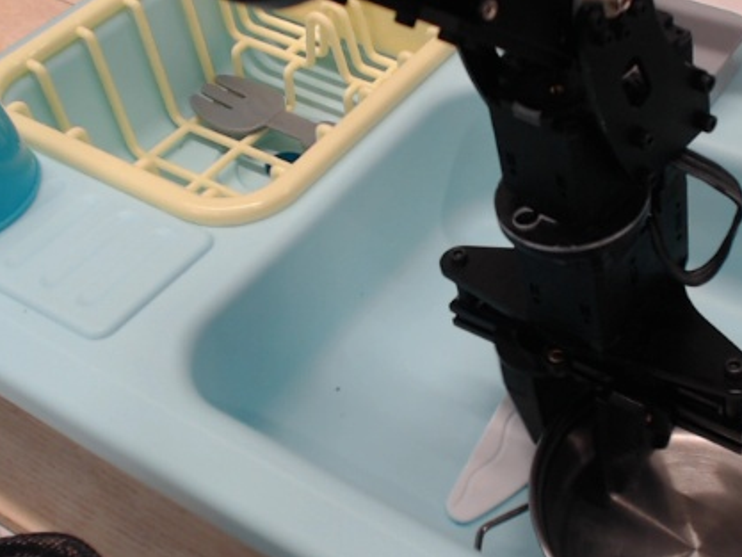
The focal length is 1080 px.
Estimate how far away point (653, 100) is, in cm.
24.5
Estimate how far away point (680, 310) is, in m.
0.302
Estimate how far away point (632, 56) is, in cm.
23.1
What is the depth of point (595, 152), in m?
0.250
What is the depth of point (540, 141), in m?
0.252
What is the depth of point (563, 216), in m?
0.265
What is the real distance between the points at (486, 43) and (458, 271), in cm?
8.9
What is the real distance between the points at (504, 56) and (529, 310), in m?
0.075
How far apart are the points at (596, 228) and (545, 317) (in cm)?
4.6
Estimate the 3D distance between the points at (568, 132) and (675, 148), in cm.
3.4
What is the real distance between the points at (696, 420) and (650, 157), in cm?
8.7
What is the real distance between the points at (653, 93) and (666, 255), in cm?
7.1
